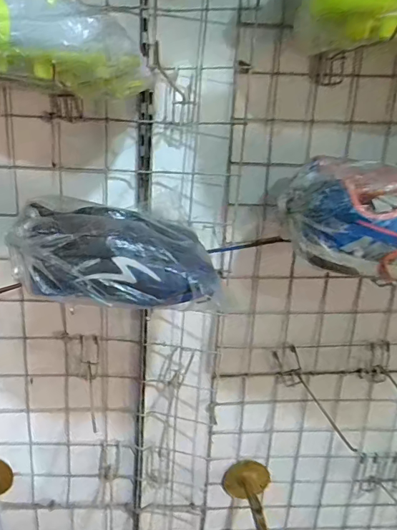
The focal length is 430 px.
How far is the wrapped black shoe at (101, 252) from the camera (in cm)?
44.6
